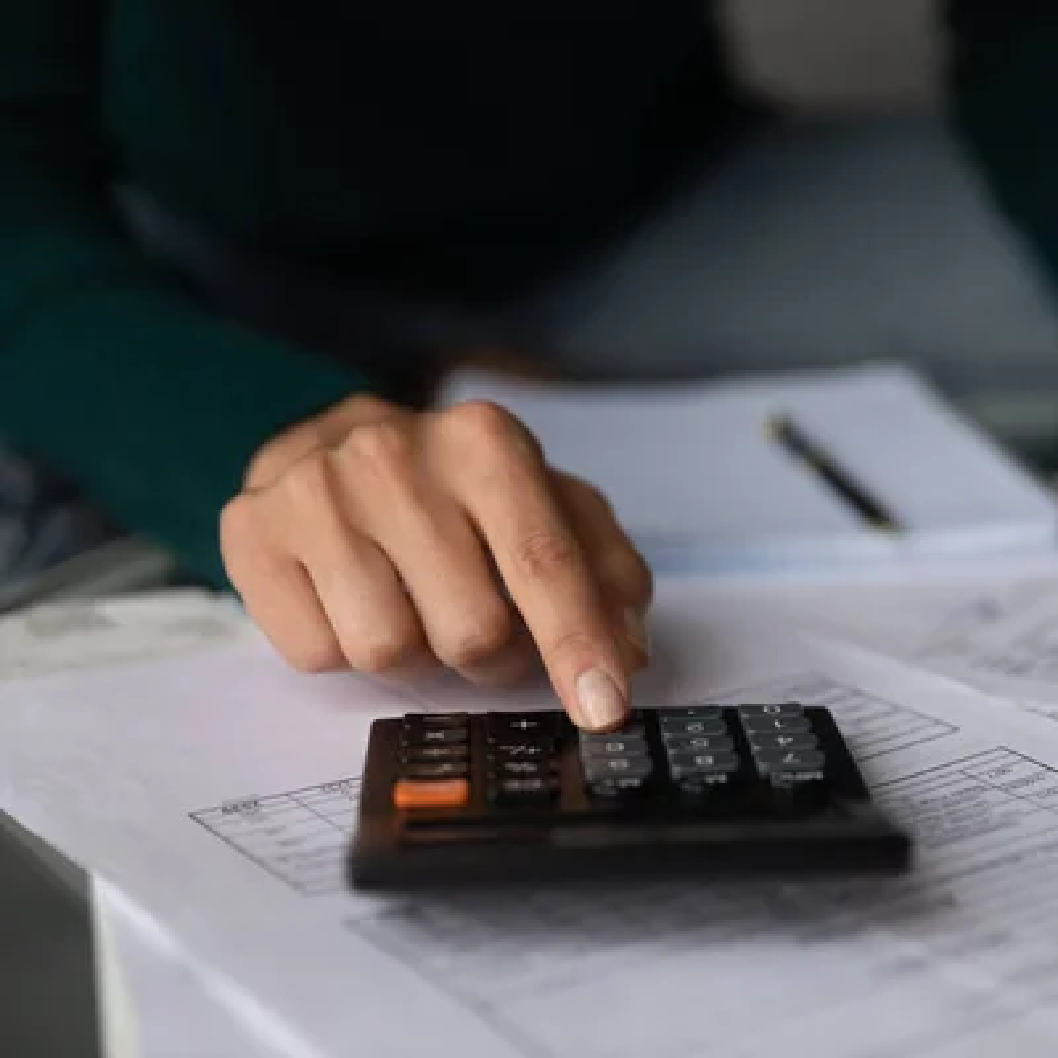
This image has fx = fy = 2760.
### What's the camera's distance to the white notebook at pixel x=773, y=488 (cm)?
91.5

### The black calculator at pixel x=614, y=797 — how long is it (cm)?
11.2

